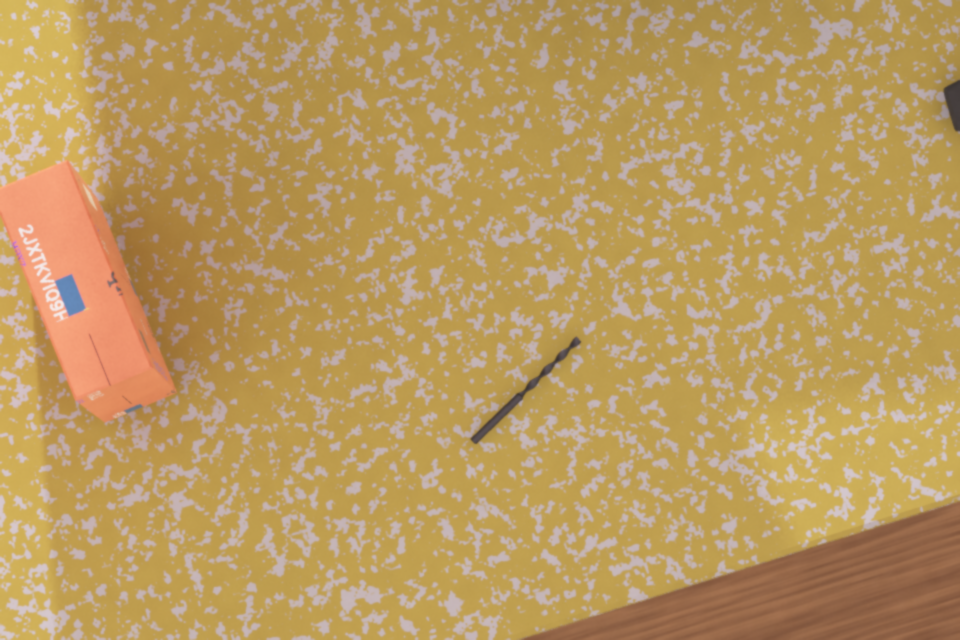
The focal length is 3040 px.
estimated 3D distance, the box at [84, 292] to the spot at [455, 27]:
18.6 cm
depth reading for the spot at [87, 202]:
104.6 cm
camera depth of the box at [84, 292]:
103.0 cm
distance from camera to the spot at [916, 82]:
112.3 cm
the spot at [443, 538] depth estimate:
110.2 cm
